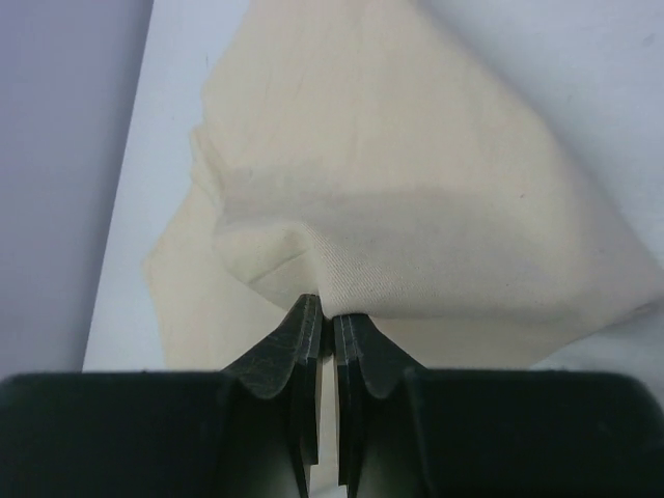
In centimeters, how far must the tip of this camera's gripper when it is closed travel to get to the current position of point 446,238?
9.0

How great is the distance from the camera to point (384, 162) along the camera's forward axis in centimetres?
25.2

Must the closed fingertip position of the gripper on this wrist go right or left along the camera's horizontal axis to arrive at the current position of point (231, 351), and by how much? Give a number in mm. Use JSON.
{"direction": "left", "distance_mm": 86}

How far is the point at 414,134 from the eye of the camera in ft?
0.80

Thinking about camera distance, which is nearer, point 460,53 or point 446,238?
point 446,238

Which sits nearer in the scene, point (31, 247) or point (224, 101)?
point (224, 101)

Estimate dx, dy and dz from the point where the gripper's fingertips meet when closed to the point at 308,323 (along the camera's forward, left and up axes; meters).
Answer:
(-0.040, 0.003, -0.001)

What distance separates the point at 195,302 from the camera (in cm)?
42.1

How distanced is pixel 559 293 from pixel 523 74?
12.1 cm

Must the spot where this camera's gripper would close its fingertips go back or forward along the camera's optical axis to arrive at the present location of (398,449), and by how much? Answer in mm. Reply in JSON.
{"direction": "back", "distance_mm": 110}

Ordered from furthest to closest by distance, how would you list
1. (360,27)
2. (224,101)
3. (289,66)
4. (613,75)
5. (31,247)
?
1. (31,247)
2. (224,101)
3. (289,66)
4. (360,27)
5. (613,75)

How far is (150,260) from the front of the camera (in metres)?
0.50

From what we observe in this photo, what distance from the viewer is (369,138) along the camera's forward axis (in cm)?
26.4

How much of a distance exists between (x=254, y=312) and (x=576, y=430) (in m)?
0.34

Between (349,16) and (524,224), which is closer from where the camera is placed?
(524,224)

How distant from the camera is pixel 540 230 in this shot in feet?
0.65

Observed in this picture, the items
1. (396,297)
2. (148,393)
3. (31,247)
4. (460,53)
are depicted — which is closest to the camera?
(148,393)

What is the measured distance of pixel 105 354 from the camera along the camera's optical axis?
22.38 inches

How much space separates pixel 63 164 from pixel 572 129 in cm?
64.2

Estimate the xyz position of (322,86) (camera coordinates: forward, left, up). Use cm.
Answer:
(30.3, 0.6, 12.0)

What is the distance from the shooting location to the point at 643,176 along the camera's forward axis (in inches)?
7.21

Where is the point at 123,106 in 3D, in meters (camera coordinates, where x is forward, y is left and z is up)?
(0.627, 0.319, 0.219)

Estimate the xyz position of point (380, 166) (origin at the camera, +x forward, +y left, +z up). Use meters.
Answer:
(0.253, -0.031, 0.050)

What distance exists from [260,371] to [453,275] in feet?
0.46

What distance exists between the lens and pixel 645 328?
0.18 metres

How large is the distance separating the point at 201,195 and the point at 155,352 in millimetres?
194

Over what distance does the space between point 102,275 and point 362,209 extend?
0.52 meters
